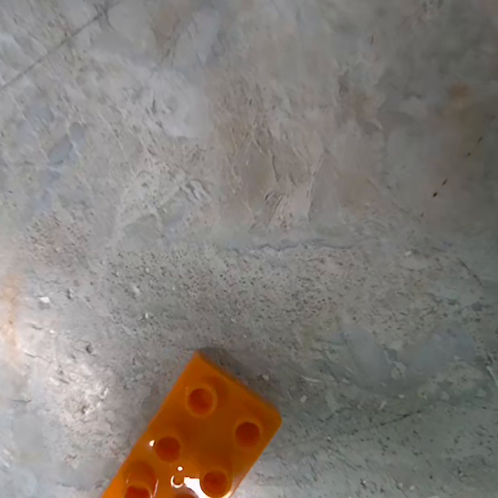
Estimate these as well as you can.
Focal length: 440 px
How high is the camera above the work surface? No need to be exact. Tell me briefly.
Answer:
The camera is at 0.13 m.
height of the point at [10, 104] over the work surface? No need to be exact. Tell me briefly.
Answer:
Its height is 0.00 m.
